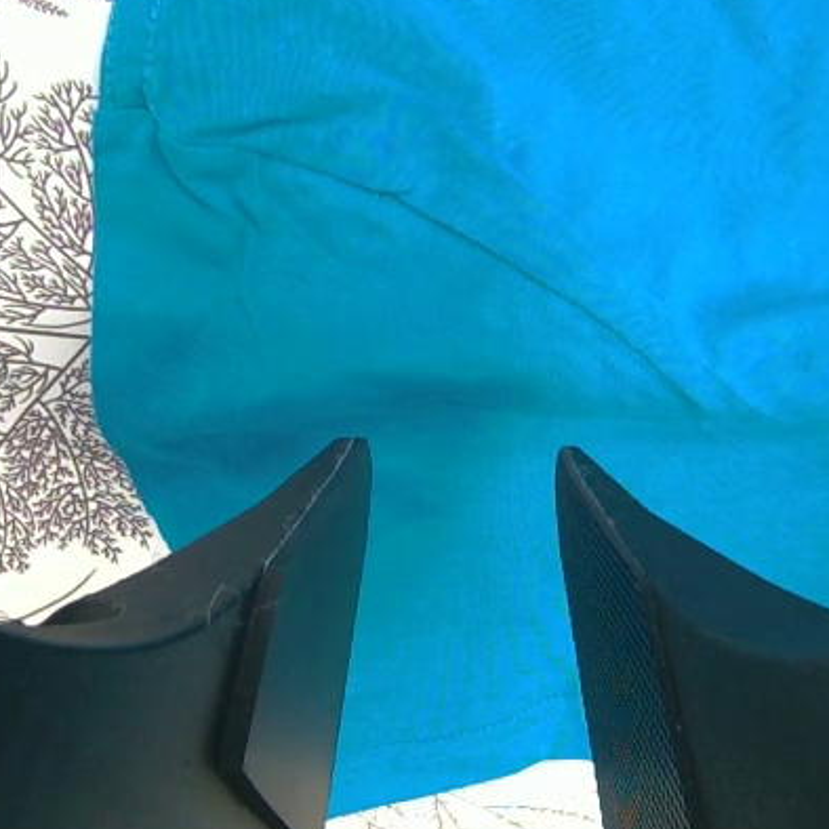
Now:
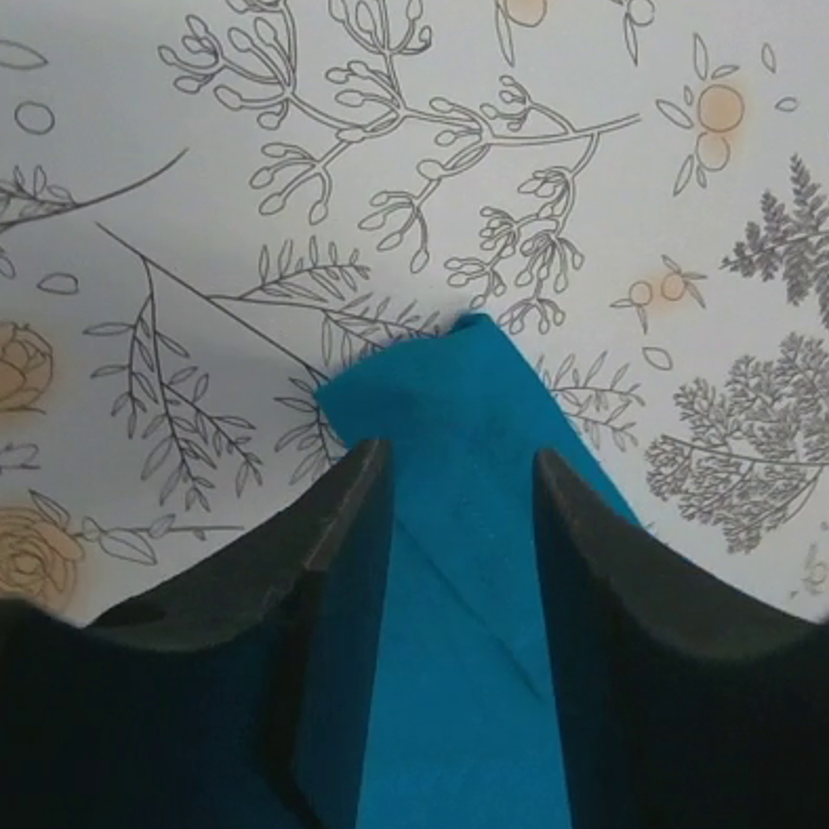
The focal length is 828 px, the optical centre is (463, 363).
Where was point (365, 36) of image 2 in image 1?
out of view
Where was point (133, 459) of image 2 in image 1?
out of view
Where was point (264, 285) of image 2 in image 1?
out of view
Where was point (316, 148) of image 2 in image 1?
out of view
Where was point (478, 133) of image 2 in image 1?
out of view
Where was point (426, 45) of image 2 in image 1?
out of view
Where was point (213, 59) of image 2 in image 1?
out of view
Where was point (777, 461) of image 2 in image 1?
out of view
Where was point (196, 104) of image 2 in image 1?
out of view
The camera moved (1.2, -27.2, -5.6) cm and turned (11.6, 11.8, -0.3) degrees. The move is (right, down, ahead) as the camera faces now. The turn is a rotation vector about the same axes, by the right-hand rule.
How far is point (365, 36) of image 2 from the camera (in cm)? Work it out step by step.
Same point in image 1: out of view, so can't triangulate
Depth ≈ 16.6 cm
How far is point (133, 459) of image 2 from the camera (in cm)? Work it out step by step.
Same point in image 1: out of view, so can't triangulate
Depth ≈ 16.5 cm
